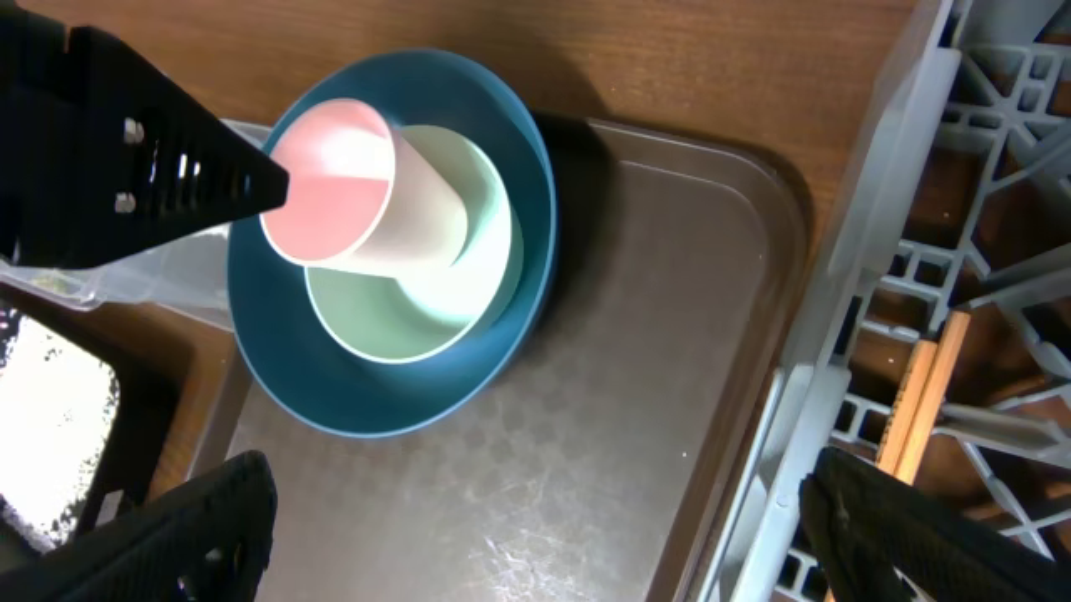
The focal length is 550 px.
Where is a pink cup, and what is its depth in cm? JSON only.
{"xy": [370, 218], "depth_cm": 23.4}
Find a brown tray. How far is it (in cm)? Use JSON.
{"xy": [553, 495], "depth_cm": 27.2}
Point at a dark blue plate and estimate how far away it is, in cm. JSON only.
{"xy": [358, 398], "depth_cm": 29.4}
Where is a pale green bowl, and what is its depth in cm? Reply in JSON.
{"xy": [395, 320], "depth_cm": 29.6}
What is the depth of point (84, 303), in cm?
27.7
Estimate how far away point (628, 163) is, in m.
0.283
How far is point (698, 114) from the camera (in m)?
0.275
